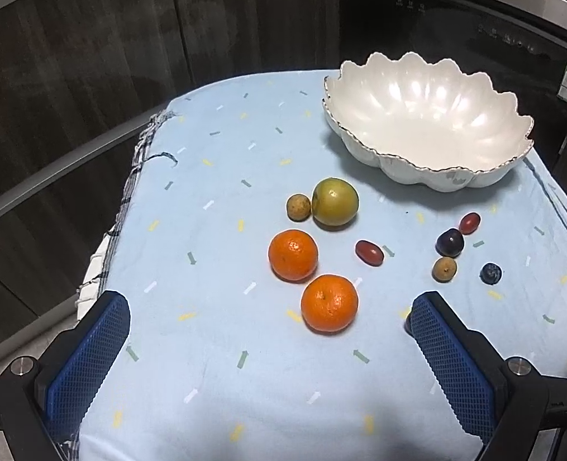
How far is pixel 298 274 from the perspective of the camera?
0.970ft

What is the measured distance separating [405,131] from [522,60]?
30.5 centimetres

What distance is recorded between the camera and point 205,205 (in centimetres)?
37.5

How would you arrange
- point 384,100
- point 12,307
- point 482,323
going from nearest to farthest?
point 482,323 → point 384,100 → point 12,307

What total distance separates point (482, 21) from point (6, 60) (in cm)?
81.5

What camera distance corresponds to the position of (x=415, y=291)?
0.294 m

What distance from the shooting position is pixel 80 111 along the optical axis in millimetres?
503

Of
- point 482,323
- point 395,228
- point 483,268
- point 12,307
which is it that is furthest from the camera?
point 12,307

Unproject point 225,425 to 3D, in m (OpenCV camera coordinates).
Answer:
(-0.041, 0.150, 0.229)

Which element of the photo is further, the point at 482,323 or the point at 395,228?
the point at 395,228

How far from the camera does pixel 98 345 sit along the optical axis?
83mm

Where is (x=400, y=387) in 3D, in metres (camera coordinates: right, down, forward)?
(0.092, 0.125, 0.239)

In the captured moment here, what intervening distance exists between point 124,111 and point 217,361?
20.10 inches

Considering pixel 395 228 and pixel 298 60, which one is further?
pixel 298 60

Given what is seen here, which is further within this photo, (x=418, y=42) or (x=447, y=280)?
(x=418, y=42)

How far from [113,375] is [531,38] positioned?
743 millimetres

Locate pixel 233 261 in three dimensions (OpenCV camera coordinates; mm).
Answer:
(-48, 30, 327)

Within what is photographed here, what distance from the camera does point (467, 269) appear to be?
301 mm

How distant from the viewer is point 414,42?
1.989 feet

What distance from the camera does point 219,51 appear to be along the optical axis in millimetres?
621

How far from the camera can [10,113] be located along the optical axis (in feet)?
1.336

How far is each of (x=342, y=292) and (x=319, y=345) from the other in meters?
0.049

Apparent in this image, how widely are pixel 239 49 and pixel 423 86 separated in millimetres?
396
